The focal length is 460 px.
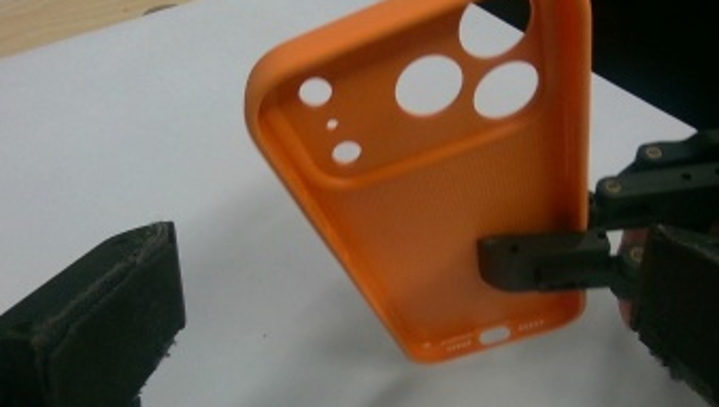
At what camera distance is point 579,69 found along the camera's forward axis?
10.6cm

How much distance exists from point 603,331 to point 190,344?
0.215 meters

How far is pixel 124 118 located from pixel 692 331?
11.37 inches

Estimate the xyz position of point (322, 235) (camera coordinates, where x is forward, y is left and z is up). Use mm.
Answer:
(132, 11, -9)

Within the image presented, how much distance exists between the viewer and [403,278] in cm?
16.3

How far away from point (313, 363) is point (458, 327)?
0.067m

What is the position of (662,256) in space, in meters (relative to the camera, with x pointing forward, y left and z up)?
(0.082, -0.055, -0.010)

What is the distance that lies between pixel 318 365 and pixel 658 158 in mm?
160

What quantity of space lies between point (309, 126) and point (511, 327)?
0.427ft

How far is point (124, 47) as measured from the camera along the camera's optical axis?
12.47 inches

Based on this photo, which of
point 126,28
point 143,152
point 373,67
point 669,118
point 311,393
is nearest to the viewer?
point 373,67

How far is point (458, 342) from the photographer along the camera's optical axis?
197 mm

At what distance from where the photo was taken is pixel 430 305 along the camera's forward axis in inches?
6.99

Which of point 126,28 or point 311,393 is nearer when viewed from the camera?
point 311,393

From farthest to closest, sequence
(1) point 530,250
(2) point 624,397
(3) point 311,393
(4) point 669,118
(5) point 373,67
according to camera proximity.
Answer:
(4) point 669,118 > (2) point 624,397 > (3) point 311,393 > (1) point 530,250 > (5) point 373,67

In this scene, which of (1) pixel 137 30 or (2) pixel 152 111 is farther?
(1) pixel 137 30

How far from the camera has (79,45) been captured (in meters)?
0.308

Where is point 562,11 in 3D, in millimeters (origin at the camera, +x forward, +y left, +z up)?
(97, -43, 41)

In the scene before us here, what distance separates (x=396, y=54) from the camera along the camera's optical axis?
103mm

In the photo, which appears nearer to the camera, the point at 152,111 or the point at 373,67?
the point at 373,67

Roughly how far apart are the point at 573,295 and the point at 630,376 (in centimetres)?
9.9

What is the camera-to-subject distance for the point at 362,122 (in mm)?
116

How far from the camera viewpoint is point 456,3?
0.304 ft
